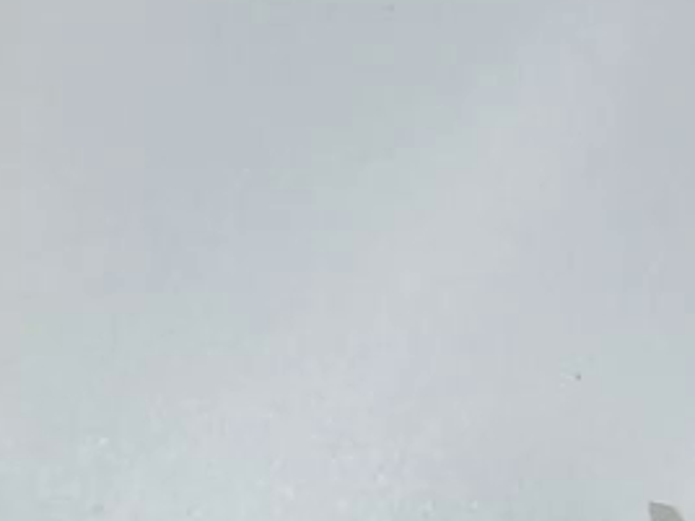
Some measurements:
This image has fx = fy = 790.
The camera sees pixel <353, 47> at a depth of 7 inches.
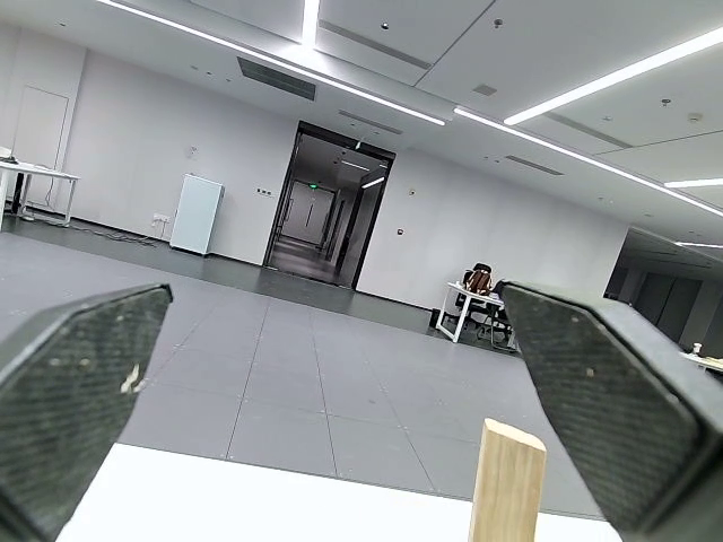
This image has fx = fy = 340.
The camera sees pixel <120, 393> at a depth of 3 inches.
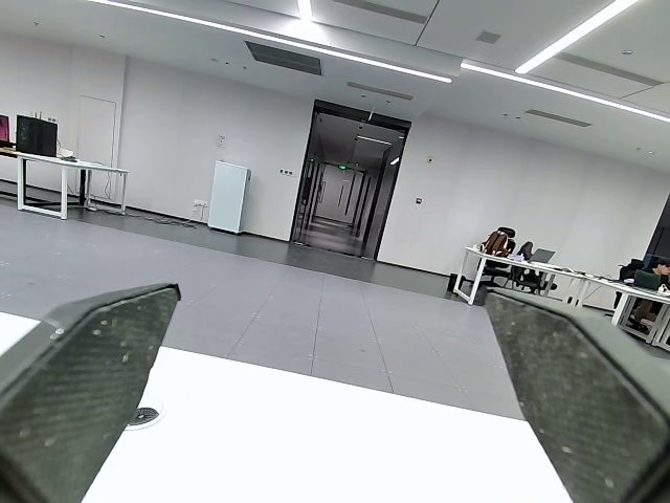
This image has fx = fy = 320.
The camera sees pixel <127, 350> at a depth of 3 inches.
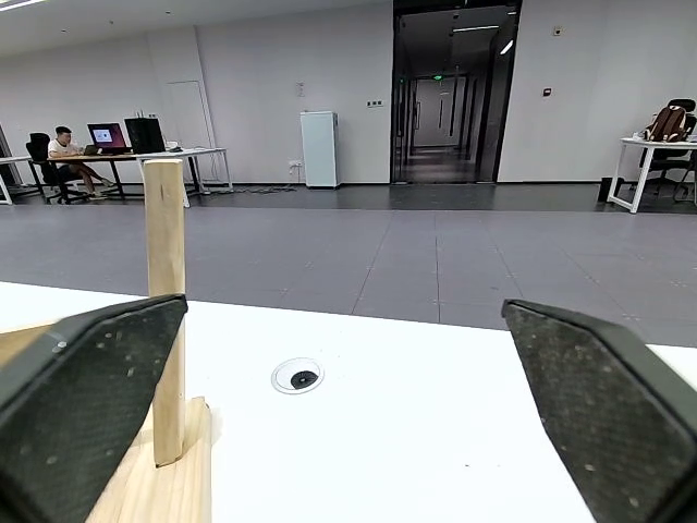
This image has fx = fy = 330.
The camera sees pixel <181, 459> at a depth of 10 inches.
